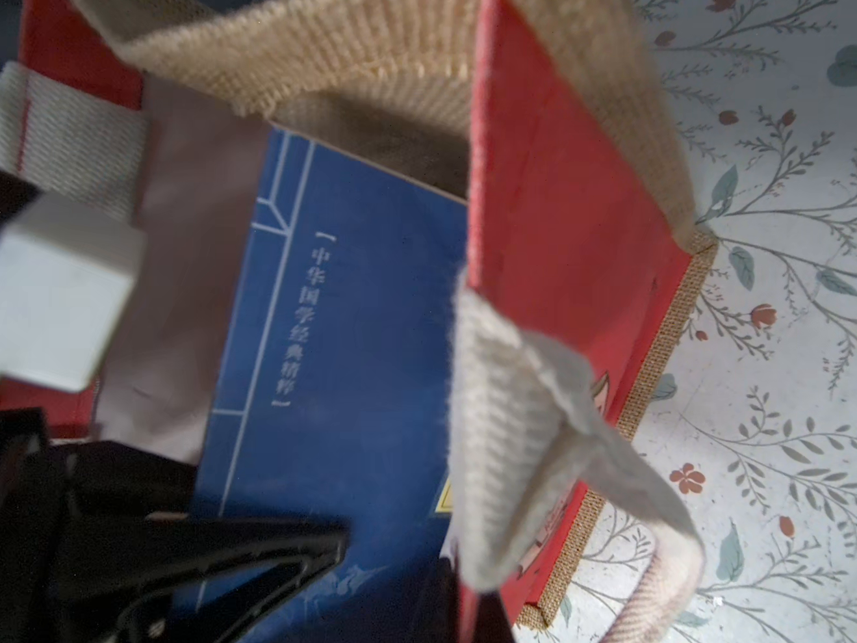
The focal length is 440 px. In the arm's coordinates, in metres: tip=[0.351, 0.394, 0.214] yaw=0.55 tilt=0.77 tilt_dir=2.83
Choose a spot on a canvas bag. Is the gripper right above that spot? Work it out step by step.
Canvas bag: pixel (353, 60)
Spot straight below the gripper: (646, 454)
Gap right in the picture ≈ -0.009 m
Gap up in the picture ≈ 0.098 m
Picture right, in the arm's axes = (cos(yaw), sin(yaw)) = (cos(0.55), sin(0.55)) = (0.853, 0.523)
Picture up, in the arm's axes = (-sin(yaw), cos(yaw)) = (-0.523, 0.853)
Move = gap right · picture right + gap up · picture up = -0.009 · (0.853, 0.523) + 0.098 · (-0.523, 0.853) = (-0.059, 0.079) m
New position = tip + move = (0.351, 0.394) + (-0.059, 0.079) = (0.292, 0.473) m
Distance to move = √((-0.059)² + 0.079²) = 0.099 m
Lined up (within 0.02 m)? 0.099 ≥ 0.02, so no
